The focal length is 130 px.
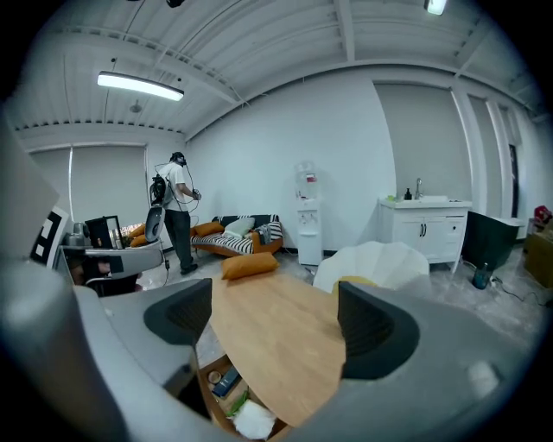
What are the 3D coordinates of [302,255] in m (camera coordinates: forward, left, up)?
(1.593, -0.368, -0.455)

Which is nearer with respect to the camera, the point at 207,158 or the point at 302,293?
the point at 302,293

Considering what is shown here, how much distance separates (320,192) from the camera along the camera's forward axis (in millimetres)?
1649

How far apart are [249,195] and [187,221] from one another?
3.429 ft

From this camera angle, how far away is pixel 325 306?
476 millimetres

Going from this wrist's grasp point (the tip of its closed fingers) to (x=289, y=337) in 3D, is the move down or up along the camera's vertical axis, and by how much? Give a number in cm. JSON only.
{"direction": "down", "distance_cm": 35.8}

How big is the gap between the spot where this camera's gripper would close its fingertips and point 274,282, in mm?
662

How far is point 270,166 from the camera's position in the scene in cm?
189.4

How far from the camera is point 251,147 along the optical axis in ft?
6.455

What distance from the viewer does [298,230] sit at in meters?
1.572

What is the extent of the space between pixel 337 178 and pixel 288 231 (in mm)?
1032

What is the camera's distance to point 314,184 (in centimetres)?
146.9

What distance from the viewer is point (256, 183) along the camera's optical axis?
2072 millimetres

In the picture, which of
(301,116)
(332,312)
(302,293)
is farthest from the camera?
(301,116)

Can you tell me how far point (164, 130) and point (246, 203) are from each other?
8.824 ft

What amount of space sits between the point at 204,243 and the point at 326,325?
6.829 feet

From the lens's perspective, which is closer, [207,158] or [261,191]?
[261,191]

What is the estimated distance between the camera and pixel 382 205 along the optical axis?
1226 millimetres

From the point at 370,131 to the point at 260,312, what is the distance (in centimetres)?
203.6

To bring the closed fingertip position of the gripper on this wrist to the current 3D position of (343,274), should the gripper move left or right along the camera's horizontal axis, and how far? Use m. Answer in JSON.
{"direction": "right", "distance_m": 0.589}

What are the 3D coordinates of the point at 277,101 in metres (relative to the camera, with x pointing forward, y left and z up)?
(1.603, -0.064, 1.805)

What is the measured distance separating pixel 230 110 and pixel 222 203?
1.831 meters

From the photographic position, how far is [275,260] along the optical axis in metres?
0.799

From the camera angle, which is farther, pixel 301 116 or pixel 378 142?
pixel 301 116

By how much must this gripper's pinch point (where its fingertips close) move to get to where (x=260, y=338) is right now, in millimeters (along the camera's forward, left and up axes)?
(258, 39, -371)

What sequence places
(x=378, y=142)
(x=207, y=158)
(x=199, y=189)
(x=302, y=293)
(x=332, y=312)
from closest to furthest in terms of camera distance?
(x=332, y=312), (x=302, y=293), (x=378, y=142), (x=207, y=158), (x=199, y=189)

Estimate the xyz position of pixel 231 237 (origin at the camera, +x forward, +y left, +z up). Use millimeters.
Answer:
(1838, 617, -273)
